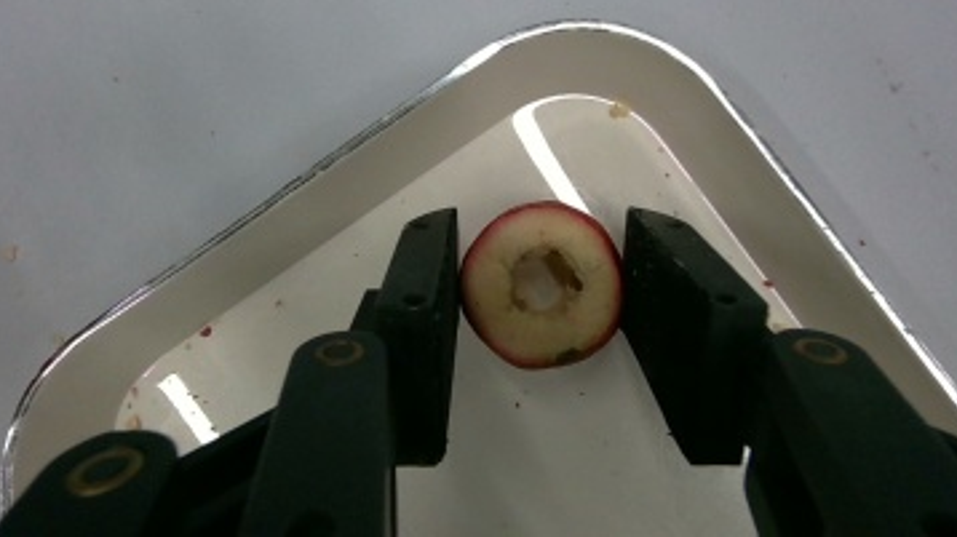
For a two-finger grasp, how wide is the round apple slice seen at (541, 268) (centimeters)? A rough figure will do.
2 centimeters.
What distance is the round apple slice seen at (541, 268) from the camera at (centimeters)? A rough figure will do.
9 centimeters.
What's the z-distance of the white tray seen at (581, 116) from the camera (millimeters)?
120 millimeters.
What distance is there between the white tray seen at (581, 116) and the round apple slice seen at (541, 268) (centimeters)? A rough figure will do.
5 centimeters.
